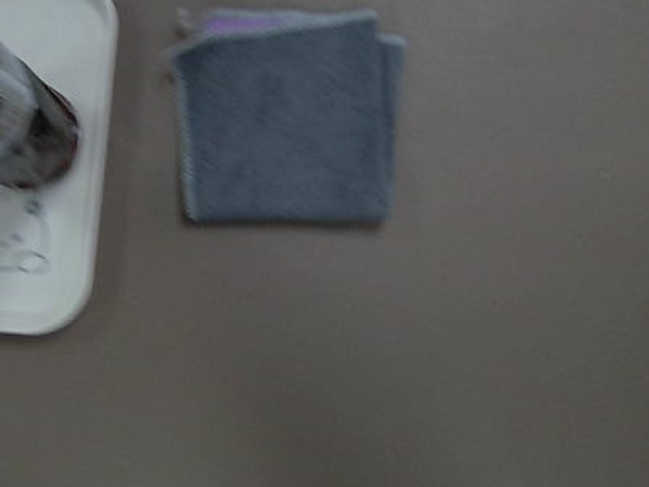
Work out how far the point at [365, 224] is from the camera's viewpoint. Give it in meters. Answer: The point at [365, 224] sits about 0.455 m away.
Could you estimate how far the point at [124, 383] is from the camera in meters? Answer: Depth: 0.442 m.
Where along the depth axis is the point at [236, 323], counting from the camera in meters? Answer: Around 0.448 m.
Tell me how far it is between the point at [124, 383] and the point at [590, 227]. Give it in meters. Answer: They're about 0.298 m apart.
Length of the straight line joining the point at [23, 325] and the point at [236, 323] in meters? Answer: About 0.130 m, straight-line.
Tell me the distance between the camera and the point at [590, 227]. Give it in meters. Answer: The camera is 0.467 m from the point at [590, 227].
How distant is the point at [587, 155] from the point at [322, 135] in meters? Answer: Roughly 0.162 m in a straight line.
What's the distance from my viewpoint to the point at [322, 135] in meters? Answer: Maybe 0.448 m.
